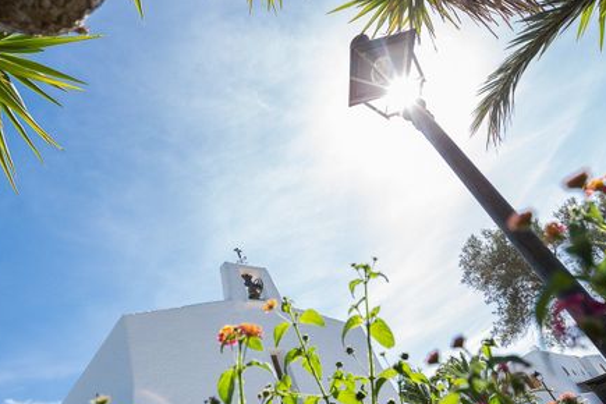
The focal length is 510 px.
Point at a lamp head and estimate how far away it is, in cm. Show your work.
Position in the image: (385, 73)
Edges: (382, 38), (389, 116)
Size in pixels = √((389 − 382)² + (116 − 38)²) = 78 px
True size ≈ 41.7 cm
Distance = focal length × true size ÷ size in pixels = 510 × 41.7 ÷ 78 = 272.7 cm
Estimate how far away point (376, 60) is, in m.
2.714
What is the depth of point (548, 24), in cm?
317.3
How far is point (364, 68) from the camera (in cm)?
276.2
